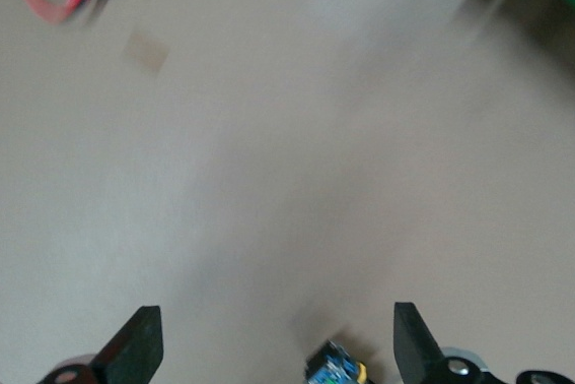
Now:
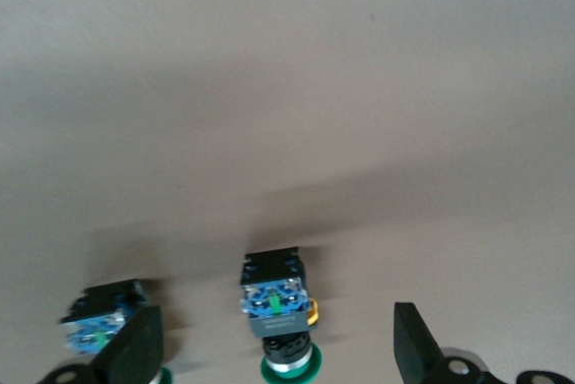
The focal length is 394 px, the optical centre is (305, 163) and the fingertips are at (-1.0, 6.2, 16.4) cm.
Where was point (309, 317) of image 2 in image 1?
[357, 379]
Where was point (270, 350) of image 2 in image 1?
out of view
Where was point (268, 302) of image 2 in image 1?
out of view
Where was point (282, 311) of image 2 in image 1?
out of view
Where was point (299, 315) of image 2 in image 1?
[349, 382]
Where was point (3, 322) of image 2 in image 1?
out of view
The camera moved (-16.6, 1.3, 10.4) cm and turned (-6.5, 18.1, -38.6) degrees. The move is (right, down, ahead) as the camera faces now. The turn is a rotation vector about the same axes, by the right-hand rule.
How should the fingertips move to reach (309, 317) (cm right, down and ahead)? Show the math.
In image 1: (357, 379)
Lens distortion: small
Without the rotation = (357, 379) rotated by (6.5, -18.1, 38.6) degrees = (107, 282)
Shift in x = 107 - 309 = -202 px
Pixels from centre = 107 - 305 = -198 px
Depth = (focal length * move right - pixels from centre * move ahead) / shift = (394 * (-16.6) - (-198) * 10.4) / (-202) = (-6540.4 - (-2059.2)) / (-202) = -4481.2 / (-202) = 22.2 cm
Right of the camera = (x - centre x) * depth / focal length = (309 - 305) * 22.2 / 394 = 0.2 cm
Down from the camera = (y - centre y) * depth / focal length = (317 - 163) * 22.2 / 394 = 8.7 cm
Offset = (right, down, depth) - fingertips = (0.2, 8.7, 22.2) - (-1.0, 6.2, 16.4) = (1.2, 2.5, 5.8) cm
Between the fingers? no
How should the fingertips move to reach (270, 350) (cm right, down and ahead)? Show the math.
In image 1: out of view, so can't triangulate
Depth by eye: about 22.9 cm
Right of the camera = (x - centre x) * depth / focal length = (270 - 305) * 22.9 / 394 = -2.0 cm
Down from the camera = (y - centre y) * depth / focal length = (350 - 163) * 22.9 / 394 = 10.9 cm
Offset = (right, down, depth) - fingertips = (-2.0, 10.9, 22.9) - (-1.0, 6.2, 16.4) = (-1.0, 4.7, 6.5) cm
Between the fingers? no
